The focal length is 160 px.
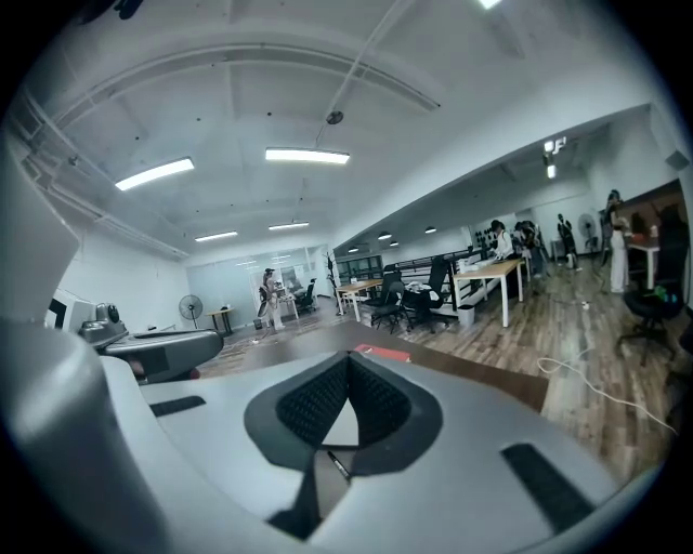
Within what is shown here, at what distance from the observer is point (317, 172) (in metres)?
3.326

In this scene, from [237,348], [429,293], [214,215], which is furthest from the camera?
[214,215]

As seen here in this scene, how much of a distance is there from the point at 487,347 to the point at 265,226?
6067 mm

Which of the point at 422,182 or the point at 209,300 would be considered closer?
the point at 422,182

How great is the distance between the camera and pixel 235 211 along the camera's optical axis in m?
4.010

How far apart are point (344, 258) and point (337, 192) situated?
2.218 m

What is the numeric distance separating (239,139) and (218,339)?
325.5cm

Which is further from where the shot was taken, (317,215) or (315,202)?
(317,215)

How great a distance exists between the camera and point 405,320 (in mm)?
2795

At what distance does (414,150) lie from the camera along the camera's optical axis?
7.268 ft

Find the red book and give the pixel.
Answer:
(381,352)

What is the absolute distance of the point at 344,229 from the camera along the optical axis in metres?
4.952

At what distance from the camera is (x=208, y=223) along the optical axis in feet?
12.992

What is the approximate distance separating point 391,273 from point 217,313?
4858 mm

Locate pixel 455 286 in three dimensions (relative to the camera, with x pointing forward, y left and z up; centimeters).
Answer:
(215.7, -154.4, -16.1)

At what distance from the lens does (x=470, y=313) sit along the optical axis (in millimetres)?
1963

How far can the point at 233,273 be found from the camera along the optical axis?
15.236ft

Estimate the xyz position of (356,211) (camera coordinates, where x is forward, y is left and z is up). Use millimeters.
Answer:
(4119, -183, 1668)
